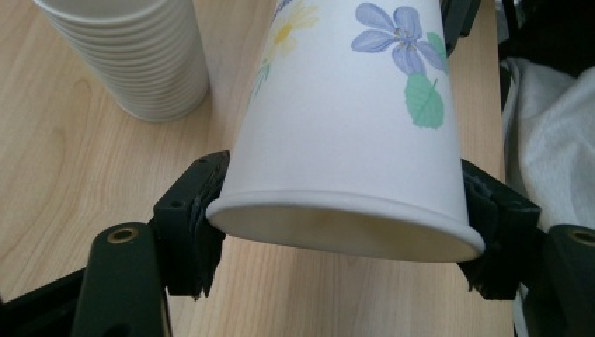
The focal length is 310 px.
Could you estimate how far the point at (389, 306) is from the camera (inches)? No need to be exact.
8 in or so.
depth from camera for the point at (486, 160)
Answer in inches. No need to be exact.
About 10 in.
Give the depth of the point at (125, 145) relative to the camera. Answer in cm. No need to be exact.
I'd say 22 cm.
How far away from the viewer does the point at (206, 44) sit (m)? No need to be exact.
I'd estimate 0.25 m.
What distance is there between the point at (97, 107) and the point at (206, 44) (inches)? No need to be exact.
4 in or so.
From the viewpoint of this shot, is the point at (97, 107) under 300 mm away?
Yes.
